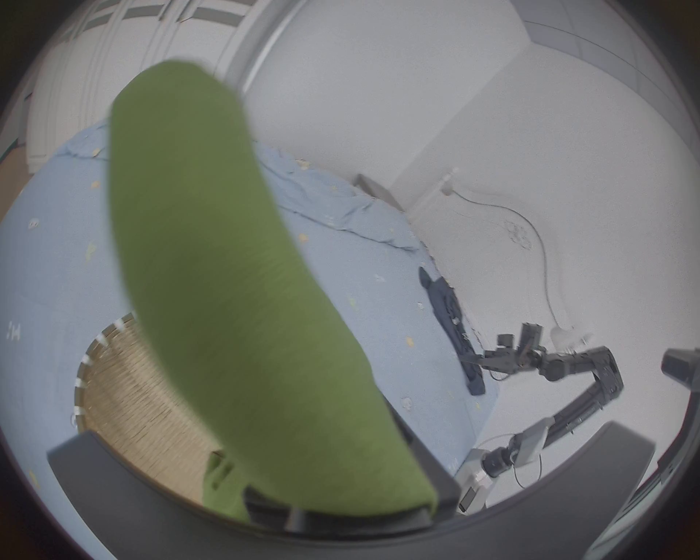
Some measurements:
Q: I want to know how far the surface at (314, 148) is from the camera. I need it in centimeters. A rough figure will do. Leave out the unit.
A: 134
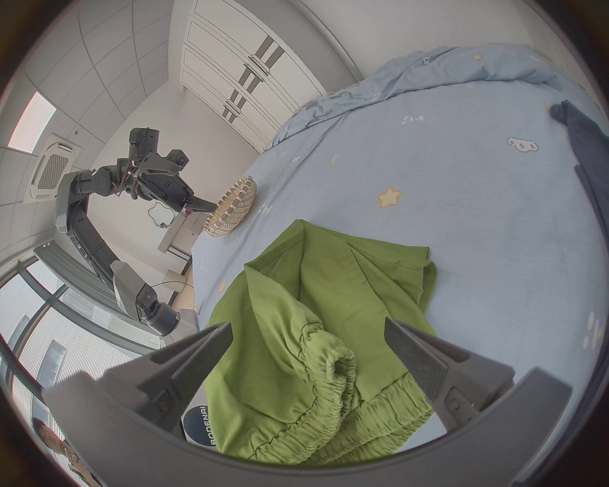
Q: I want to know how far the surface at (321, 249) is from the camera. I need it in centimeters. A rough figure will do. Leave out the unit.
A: 22
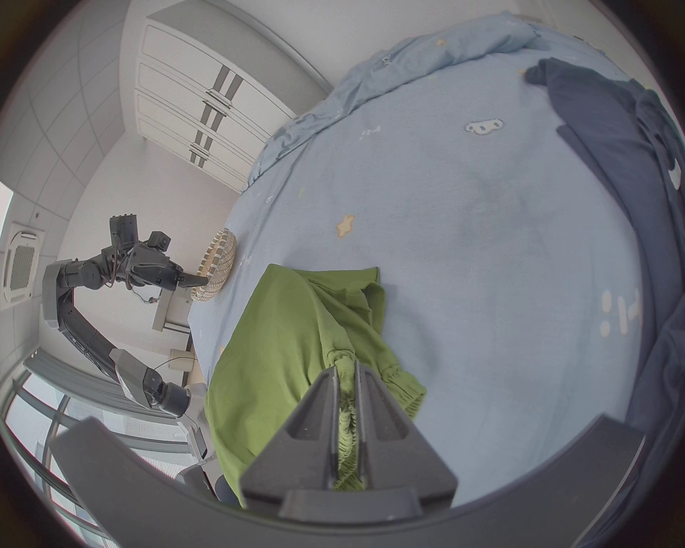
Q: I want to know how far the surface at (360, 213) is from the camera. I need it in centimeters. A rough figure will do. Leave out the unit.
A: 25
